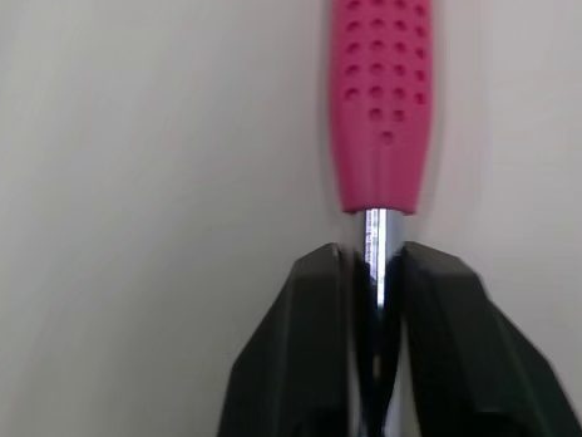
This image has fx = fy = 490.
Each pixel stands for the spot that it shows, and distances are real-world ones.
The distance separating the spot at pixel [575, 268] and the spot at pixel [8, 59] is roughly 130 mm.
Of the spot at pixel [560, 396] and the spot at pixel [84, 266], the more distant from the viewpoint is the spot at pixel [84, 266].
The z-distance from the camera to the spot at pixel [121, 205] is 105 mm.
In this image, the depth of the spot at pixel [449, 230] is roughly 98 mm.
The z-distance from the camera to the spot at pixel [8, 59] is 113 mm.
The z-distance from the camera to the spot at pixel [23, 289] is 103 mm.
